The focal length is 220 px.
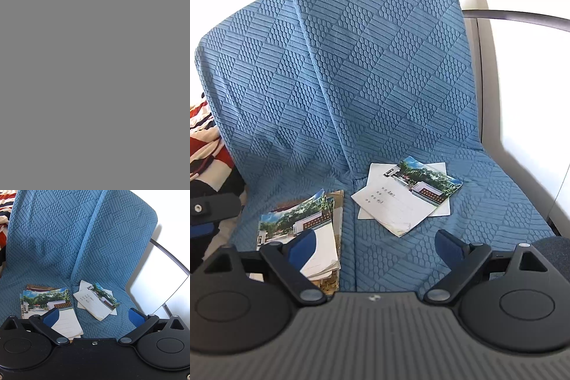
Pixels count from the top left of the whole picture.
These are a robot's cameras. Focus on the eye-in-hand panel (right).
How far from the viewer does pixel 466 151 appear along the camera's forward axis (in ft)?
1.701

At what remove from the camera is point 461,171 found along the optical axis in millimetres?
483

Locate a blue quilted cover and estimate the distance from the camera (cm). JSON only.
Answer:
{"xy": [343, 87], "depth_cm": 41.9}

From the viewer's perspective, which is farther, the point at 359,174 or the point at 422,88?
the point at 359,174

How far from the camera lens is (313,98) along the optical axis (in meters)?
0.455

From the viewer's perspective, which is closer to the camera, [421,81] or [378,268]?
[378,268]

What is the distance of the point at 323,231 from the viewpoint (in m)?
0.384

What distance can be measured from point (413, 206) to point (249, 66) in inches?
20.21

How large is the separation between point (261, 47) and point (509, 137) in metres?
0.683

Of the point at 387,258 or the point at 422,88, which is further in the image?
the point at 422,88

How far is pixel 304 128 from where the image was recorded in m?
0.505

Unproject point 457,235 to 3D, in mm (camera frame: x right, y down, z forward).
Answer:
(137, 82, 362)

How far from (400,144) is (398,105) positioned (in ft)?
0.338

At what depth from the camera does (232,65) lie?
0.384m

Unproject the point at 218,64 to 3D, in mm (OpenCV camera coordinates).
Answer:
(-422, -324, 373)

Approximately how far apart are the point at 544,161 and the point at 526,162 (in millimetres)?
71

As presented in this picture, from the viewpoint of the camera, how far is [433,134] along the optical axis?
52.2 centimetres

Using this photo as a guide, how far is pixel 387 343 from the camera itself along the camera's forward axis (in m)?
0.040
